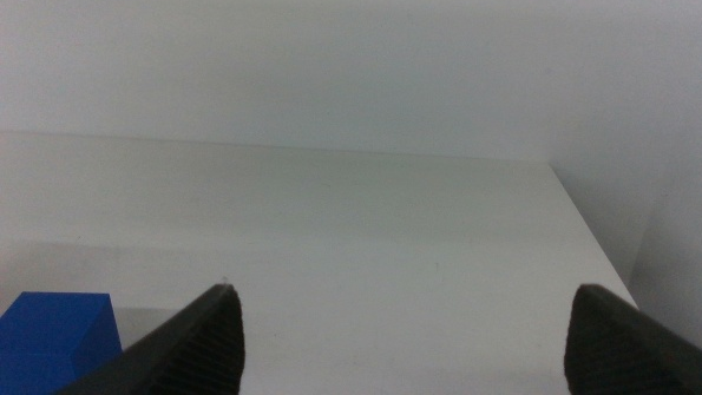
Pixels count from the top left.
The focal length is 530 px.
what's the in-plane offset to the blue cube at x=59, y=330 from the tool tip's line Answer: 17.4 cm left, then 9.8 cm down
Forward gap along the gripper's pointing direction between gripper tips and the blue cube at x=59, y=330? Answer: 13.6 cm
